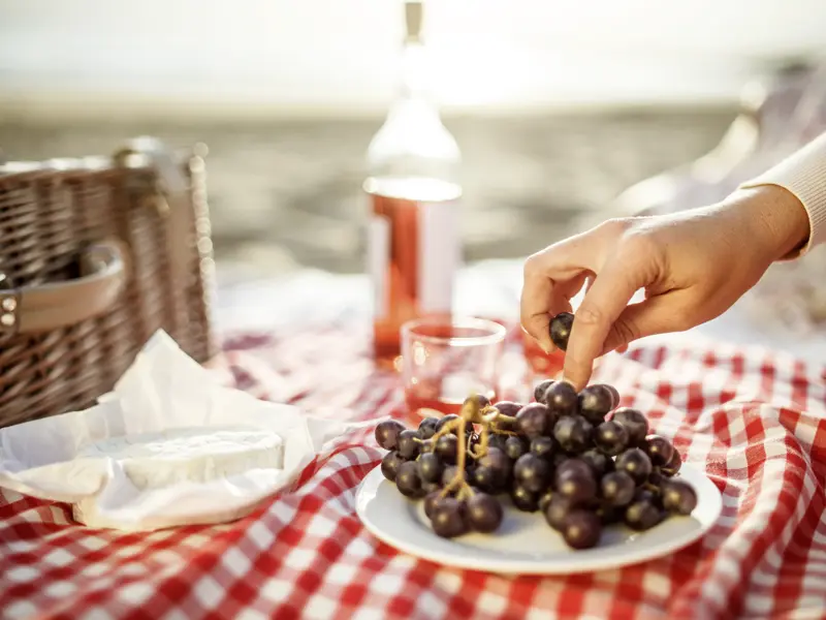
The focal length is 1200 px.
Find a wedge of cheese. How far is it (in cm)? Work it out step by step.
Location: (190, 455)
Opposite edges: (76, 457), (283, 451)
Size in the image = √((283 - 76)² + (457 - 451)²) = 207 px
Physical size ≈ 12.9 cm
Depth = focal length × physical size / size in the image = 1200 × 12.9 / 207 = 74.8 cm
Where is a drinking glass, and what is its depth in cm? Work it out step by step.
Location: (449, 362)
Opposite edges: (405, 391), (504, 328)
Size in the image = √((504 - 405)² + (391 - 328)²) = 117 px
Physical size ≈ 8.7 cm
Depth = focal length × physical size / size in the image = 1200 × 8.7 / 117 = 89.2 cm
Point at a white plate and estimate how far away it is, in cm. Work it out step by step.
Location: (527, 533)
Opposite edges: (369, 530), (703, 533)
Size in the image = √((703 - 369)² + (533 - 530)²) = 334 px
Physical size ≈ 17.7 cm
Depth = focal length × physical size / size in the image = 1200 × 17.7 / 334 = 63.6 cm
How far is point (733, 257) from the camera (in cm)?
77.4
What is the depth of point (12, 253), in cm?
87.4
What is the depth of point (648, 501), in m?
0.640
